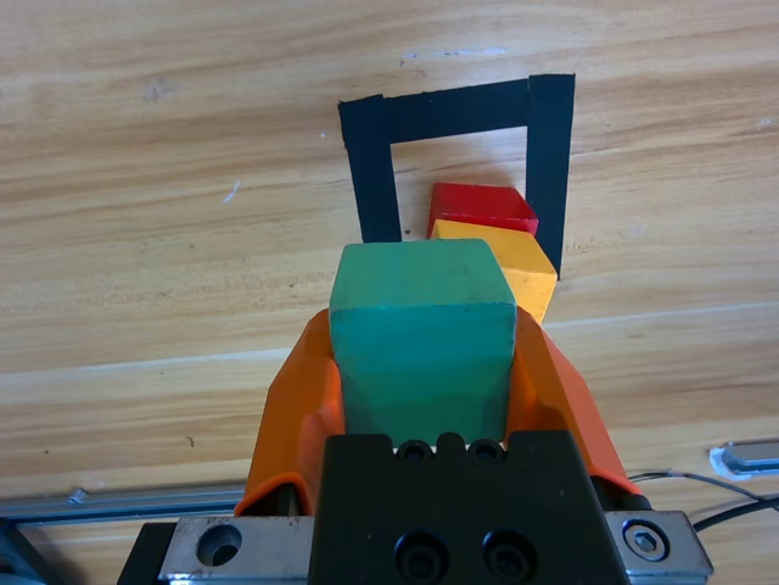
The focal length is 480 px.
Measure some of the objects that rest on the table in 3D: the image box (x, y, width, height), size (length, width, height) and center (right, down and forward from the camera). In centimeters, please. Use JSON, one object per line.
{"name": "red block", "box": [427, 183, 111, 55], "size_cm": [4.5, 1.1, 4.1], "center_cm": [3.8, -4.0, 21.2]}

